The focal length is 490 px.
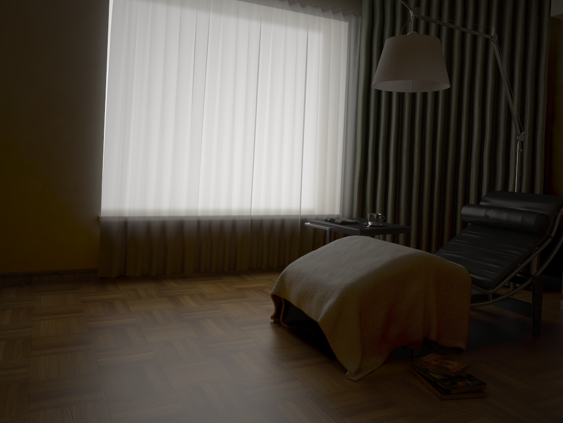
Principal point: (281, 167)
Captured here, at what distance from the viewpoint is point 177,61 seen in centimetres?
370

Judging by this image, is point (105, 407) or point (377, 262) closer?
point (105, 407)

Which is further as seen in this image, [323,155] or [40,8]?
[323,155]

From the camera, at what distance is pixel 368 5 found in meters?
4.27

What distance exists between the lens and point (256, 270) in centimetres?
413

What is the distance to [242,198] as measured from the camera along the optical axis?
393 cm

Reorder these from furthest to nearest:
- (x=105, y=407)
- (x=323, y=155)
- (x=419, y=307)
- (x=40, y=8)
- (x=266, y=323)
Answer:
(x=323, y=155), (x=40, y=8), (x=266, y=323), (x=419, y=307), (x=105, y=407)

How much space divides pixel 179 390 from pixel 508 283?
296 cm

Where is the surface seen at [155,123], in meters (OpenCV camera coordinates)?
(-0.95, -0.33, 3.66)

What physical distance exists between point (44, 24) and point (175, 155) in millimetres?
1270

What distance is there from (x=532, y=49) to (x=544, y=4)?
14.6 inches

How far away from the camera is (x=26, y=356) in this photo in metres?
2.20

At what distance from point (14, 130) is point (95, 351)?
1.78m

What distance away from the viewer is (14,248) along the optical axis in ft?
10.9

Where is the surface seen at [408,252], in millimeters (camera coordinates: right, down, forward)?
(639, 425, 2437)

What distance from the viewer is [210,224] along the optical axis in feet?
12.7

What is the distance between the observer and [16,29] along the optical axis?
3296 millimetres

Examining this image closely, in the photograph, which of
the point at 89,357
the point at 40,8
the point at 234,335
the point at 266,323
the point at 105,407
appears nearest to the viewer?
the point at 105,407

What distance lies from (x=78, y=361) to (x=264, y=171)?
7.23ft

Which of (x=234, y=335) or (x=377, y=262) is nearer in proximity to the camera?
(x=377, y=262)

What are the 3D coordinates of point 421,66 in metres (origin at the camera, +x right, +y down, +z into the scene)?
(0.77, -0.55, 2.67)

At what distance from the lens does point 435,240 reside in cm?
415

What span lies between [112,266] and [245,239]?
1.04 m
